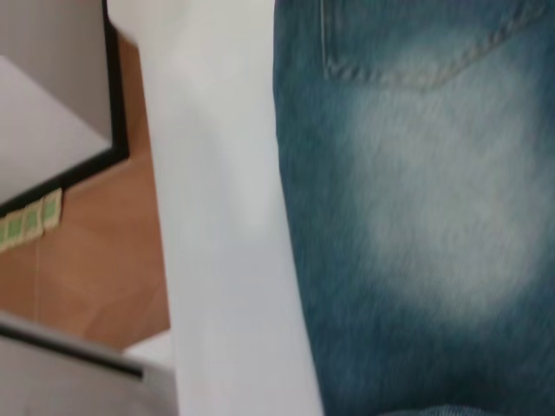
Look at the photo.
lens-to-wooden floor at (96, 251) distance (m):
1.33
distant one of point (252, 325), point (175, 217):
point (175, 217)
farther from lens, point (492, 333) or point (454, 41):
point (454, 41)
point (114, 250)/point (520, 308) farther from lens:
point (114, 250)
depth to point (145, 378) (m):
0.67
est. distance the wooden floor at (96, 251) to point (492, 333) (m):
1.23
